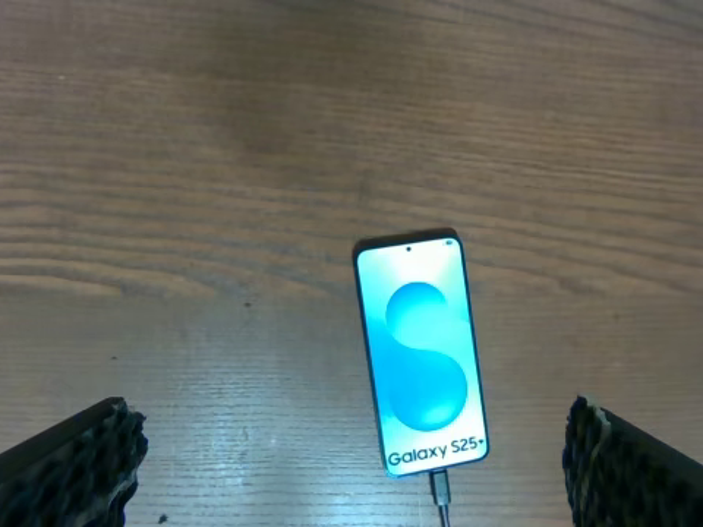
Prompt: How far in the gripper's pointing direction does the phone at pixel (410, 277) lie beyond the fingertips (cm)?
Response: 21.2

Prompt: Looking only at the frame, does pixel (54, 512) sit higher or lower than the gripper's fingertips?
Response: lower

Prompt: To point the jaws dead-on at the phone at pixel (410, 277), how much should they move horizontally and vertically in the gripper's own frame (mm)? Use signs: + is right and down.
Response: +35, +76

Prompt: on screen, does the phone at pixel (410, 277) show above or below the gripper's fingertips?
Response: above

